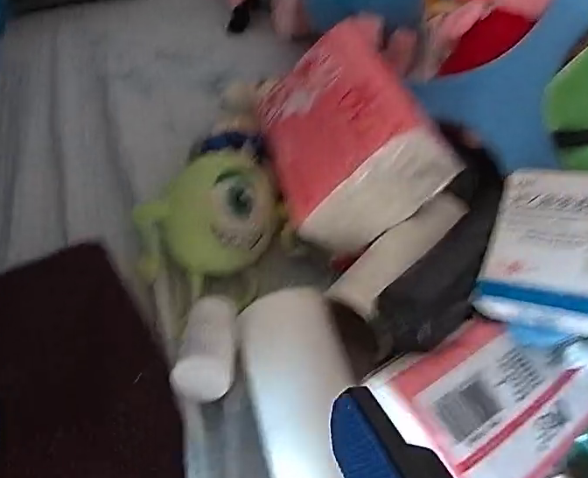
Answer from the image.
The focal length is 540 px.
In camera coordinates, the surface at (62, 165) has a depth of 0.346 metres.
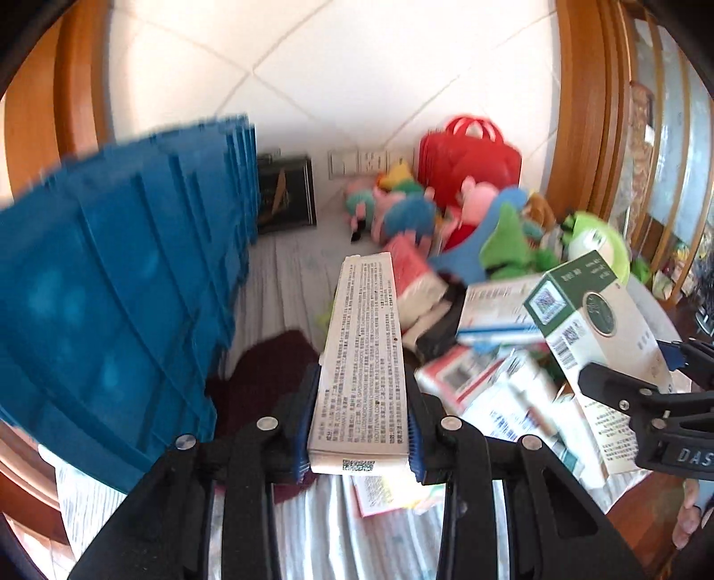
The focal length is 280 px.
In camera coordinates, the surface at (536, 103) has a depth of 0.636 metres.
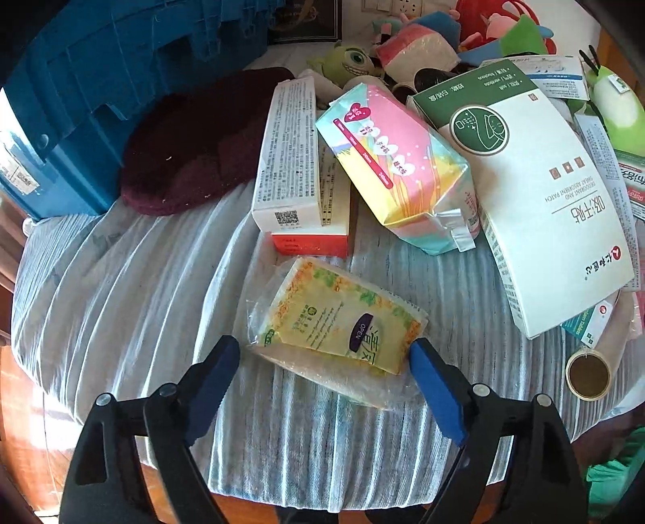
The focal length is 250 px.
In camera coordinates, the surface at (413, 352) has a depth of 0.097 metres.
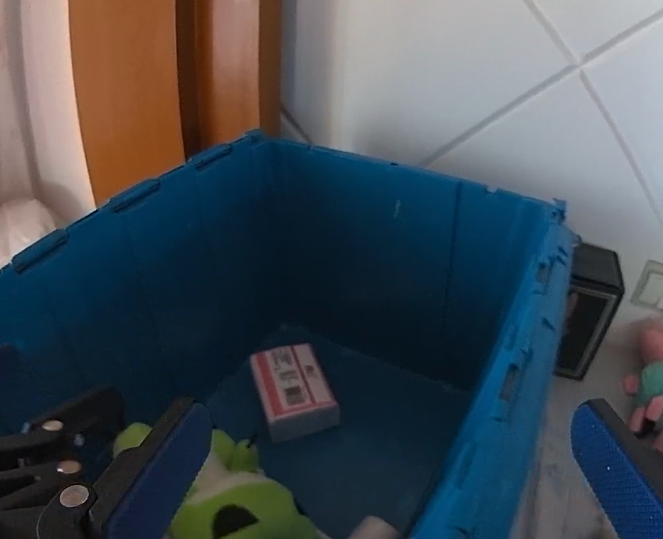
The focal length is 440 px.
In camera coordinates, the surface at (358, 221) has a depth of 0.547 metres.
